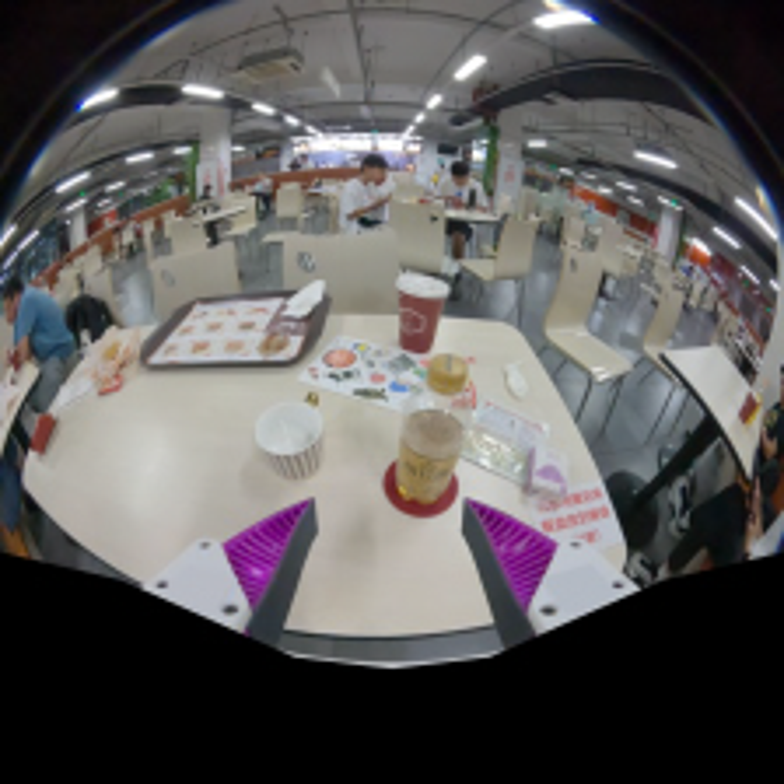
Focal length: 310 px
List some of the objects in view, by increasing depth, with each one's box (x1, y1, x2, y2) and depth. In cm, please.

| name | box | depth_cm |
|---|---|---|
| clear plastic bottle | [396, 354, 472, 504] | 23.8 |
| red round coaster | [385, 462, 458, 518] | 32.7 |
| striped paper cup | [256, 402, 322, 480] | 35.2 |
| dark red paper cup | [399, 273, 448, 354] | 47.9 |
| sticker sheet | [301, 336, 430, 410] | 50.3 |
| brown serving tray | [140, 290, 332, 371] | 54.8 |
| sticker sheet | [150, 298, 304, 364] | 58.0 |
| crumpled white napkin | [284, 280, 326, 318] | 63.6 |
| beige chair | [150, 242, 242, 322] | 76.3 |
| beige chair | [284, 228, 399, 315] | 85.6 |
| beige chair | [539, 248, 634, 434] | 133.9 |
| beige chair | [388, 200, 444, 276] | 161.5 |
| beige chair | [462, 217, 539, 318] | 168.5 |
| beige chair | [164, 220, 206, 256] | 178.5 |
| beige chair | [276, 182, 304, 231] | 329.6 |
| beige chair | [560, 217, 584, 248] | 351.8 |

